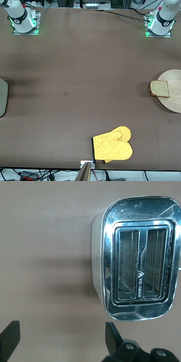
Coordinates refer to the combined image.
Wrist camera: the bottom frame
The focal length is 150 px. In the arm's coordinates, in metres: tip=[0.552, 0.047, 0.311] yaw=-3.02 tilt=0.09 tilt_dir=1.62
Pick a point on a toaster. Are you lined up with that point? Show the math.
Toaster: pixel (140, 213)
Spot straight below the gripper: (69, 270)
Error right in the image ≈ 0.134 m
Error up in the image ≈ 0.142 m
Image right, in the arm's axes = (cos(yaw), sin(yaw)) = (cos(-3.02), sin(-3.02)) = (-0.993, -0.121)
Image up, in the arm's axes = (-sin(yaw), cos(yaw)) = (0.121, -0.993)
Move = error right · image right + error up · image up = 0.134 · (-0.993, -0.121) + 0.142 · (0.121, -0.993) = (-0.116, -0.157) m
Goal = tip + move = (0.552, 0.047) + (-0.116, -0.157) = (0.436, -0.110) m
Length of the move = √((-0.116)² + (-0.157)²) = 0.195 m
Lined up (within 0.02 m)? 0.195 ≥ 0.02, so no
